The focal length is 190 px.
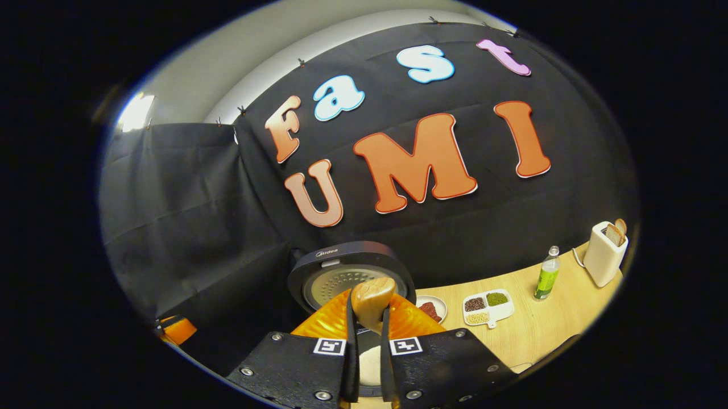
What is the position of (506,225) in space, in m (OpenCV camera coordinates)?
(0.509, 0.066, 0.511)

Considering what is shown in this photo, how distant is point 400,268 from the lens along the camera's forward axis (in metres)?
0.270

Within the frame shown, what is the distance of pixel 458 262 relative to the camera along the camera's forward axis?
0.618 m

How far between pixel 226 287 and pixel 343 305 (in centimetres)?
83.9

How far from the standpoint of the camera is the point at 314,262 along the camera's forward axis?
0.261 meters

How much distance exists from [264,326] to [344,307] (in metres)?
0.953

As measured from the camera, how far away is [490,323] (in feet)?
1.037

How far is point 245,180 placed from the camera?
912 mm

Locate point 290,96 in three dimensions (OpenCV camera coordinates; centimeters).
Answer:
(-38.1, -64.6, 68.7)

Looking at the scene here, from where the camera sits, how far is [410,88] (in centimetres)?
50.0

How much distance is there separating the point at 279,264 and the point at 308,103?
96.2 cm

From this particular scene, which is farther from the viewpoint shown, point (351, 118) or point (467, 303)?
point (351, 118)

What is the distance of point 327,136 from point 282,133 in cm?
28.2

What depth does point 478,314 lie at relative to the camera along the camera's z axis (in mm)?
378

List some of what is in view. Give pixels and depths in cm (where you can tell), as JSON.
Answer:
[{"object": "white toaster", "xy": [606, 252]}, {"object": "green bottle", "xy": [546, 275]}, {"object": "open cooker lid", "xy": [352, 272], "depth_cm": 28.3}, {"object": "wooden table", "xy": [546, 324]}]

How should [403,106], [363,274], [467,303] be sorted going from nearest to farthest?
[363,274] → [467,303] → [403,106]

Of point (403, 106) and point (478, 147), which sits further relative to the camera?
point (403, 106)

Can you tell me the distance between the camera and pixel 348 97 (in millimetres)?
595
